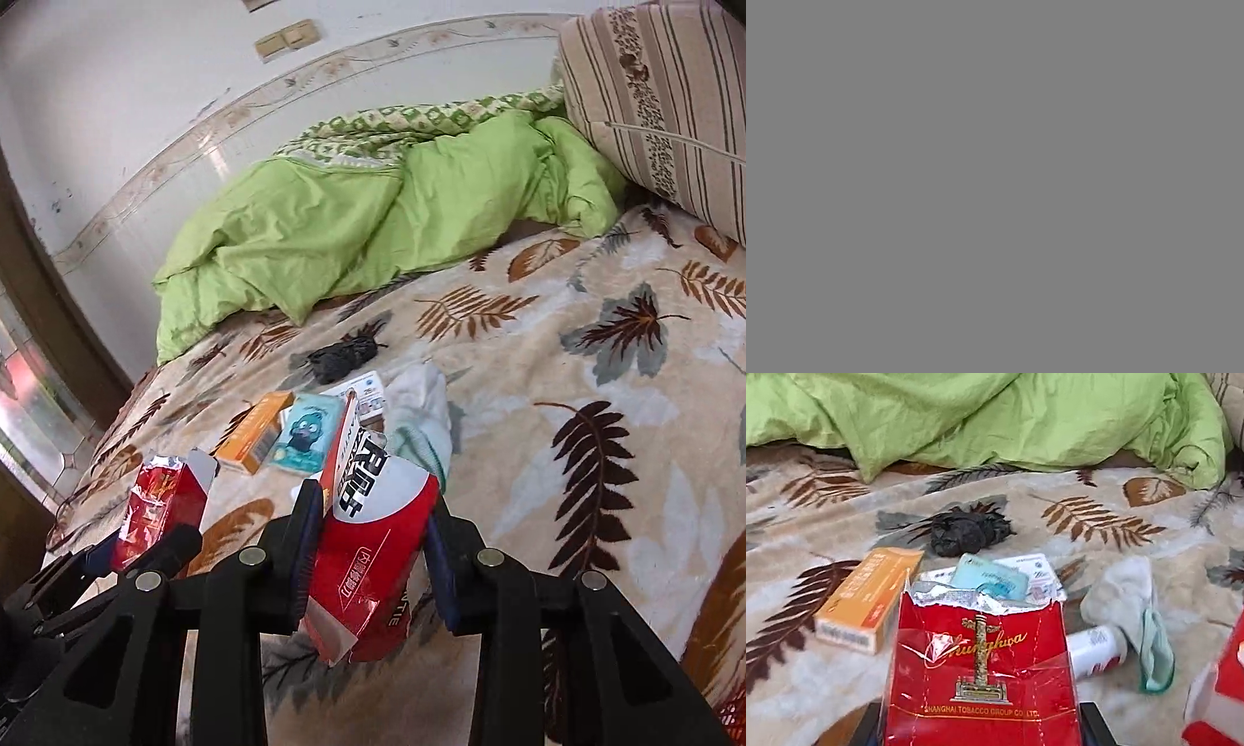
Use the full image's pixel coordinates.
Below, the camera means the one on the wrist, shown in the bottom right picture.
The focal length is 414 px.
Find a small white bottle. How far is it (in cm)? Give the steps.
Location: (1095, 651)
Edge pixels: (1091, 628), (1103, 670)
Apparent span = √((1103 − 1091)² + (670 − 628)²) = 44 px
True span ≈ 2.9 cm
Distance = focal length × true span ÷ apparent span = 414 × 2.9 ÷ 44 = 27.3 cm
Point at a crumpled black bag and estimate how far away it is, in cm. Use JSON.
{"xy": [965, 530], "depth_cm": 37.3}
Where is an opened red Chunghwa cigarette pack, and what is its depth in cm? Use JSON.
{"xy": [981, 728], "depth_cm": 10.3}
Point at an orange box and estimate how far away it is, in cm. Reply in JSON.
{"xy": [869, 602], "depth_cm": 28.5}
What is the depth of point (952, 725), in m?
0.103
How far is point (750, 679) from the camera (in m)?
0.241
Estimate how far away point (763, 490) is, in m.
0.490
